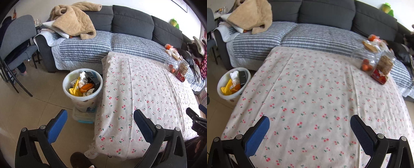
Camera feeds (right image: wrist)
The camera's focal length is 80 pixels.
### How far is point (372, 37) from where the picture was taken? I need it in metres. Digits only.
0.699

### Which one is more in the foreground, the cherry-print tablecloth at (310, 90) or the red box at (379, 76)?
cherry-print tablecloth

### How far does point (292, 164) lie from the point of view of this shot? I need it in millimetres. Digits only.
158

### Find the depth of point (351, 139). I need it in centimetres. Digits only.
21.1

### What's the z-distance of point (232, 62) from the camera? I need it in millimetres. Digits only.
632

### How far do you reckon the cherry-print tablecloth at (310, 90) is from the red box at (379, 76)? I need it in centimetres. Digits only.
34.6

